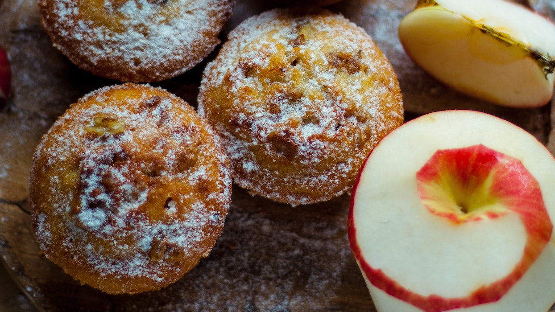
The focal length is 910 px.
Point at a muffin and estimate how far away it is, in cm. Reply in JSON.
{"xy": [129, 188], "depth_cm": 28.6}
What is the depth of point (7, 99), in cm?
33.0
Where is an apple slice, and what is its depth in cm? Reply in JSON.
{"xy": [483, 45], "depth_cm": 30.9}
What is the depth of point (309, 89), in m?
0.30
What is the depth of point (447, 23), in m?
0.31
